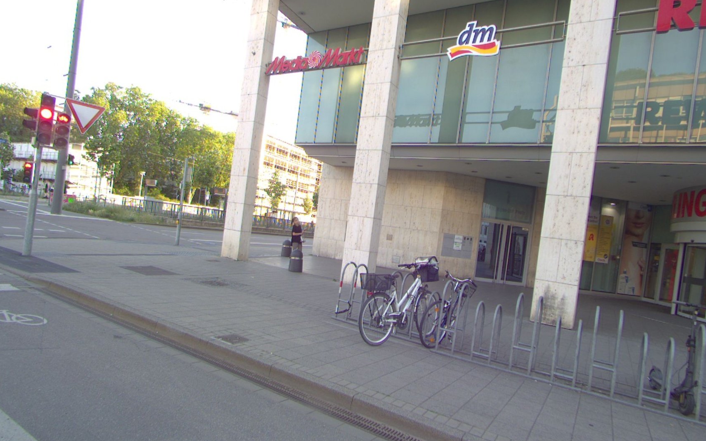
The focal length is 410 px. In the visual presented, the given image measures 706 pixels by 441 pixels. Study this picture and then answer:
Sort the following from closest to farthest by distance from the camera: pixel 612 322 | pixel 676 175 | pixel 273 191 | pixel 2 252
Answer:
pixel 2 252, pixel 612 322, pixel 676 175, pixel 273 191

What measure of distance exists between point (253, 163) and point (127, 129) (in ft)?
229

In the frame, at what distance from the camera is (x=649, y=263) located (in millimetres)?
18272

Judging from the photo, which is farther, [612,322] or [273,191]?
[273,191]

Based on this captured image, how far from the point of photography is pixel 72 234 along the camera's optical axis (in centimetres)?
1555

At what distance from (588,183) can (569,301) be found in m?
2.43

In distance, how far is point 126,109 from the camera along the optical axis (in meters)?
77.4

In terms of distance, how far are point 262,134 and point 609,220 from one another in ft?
49.5

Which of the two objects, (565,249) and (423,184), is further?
(423,184)

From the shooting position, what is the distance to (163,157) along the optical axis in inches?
3143

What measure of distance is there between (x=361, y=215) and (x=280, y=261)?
5304mm

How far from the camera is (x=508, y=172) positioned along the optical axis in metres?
15.1

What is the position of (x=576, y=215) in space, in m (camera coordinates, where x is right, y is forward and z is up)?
(4.78, 8.77, 0.09)

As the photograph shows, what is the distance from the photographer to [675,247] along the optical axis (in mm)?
17086

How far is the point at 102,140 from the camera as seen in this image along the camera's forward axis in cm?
3021

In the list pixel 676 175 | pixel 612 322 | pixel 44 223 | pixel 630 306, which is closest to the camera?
pixel 612 322

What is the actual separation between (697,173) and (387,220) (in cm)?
1036

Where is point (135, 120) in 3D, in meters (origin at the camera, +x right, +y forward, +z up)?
(-40.38, 76.83, 17.79)

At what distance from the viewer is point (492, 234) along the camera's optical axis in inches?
1409

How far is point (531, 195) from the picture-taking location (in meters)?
20.2

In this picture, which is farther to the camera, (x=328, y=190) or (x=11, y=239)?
(x=328, y=190)

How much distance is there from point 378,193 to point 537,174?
6712mm

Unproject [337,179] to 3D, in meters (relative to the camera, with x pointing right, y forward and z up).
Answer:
(-0.71, 19.22, 1.85)
